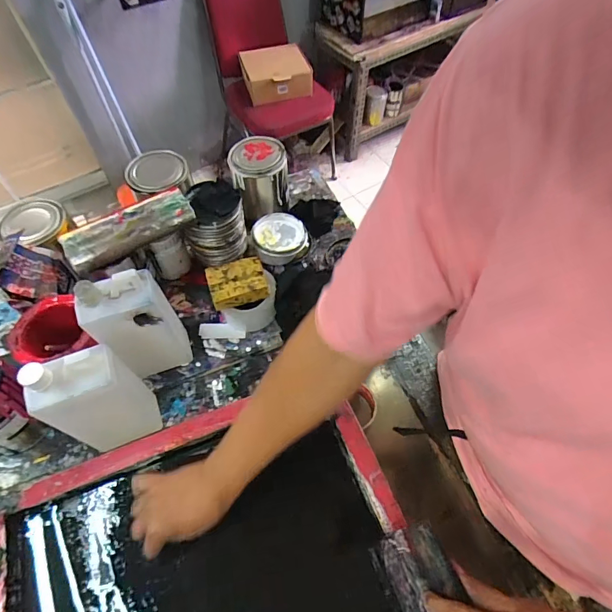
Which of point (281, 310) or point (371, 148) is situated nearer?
point (281, 310)

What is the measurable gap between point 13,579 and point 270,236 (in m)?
0.617

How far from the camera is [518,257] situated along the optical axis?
0.224 metres

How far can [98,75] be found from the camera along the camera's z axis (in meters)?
1.634

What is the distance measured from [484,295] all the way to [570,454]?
128mm

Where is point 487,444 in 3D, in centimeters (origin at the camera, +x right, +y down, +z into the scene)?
(17.0, 13.0, 37.5)

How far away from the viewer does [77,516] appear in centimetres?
55.0

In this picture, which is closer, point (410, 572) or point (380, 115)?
point (410, 572)

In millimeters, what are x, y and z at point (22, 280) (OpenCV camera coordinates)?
(-413, -38, 583)

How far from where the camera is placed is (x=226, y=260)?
74.7 centimetres

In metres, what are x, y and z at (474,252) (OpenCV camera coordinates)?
(0.101, -0.032, 0.238)

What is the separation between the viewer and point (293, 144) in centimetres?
221.5

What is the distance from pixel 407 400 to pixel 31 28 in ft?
6.026

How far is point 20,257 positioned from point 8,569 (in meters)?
0.414

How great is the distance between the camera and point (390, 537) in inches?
18.05

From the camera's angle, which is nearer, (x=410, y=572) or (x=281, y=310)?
(x=410, y=572)

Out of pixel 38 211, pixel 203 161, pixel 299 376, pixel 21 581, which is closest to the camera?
pixel 299 376

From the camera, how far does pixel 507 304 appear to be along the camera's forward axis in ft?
0.801

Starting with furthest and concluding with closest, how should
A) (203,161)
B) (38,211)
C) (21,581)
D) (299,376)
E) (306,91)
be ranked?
(203,161)
(306,91)
(38,211)
(21,581)
(299,376)

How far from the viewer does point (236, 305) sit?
26.23 inches

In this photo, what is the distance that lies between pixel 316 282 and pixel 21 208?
49.6 cm

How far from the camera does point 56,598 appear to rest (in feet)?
1.649

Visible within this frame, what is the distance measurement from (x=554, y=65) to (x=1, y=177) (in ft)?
8.051
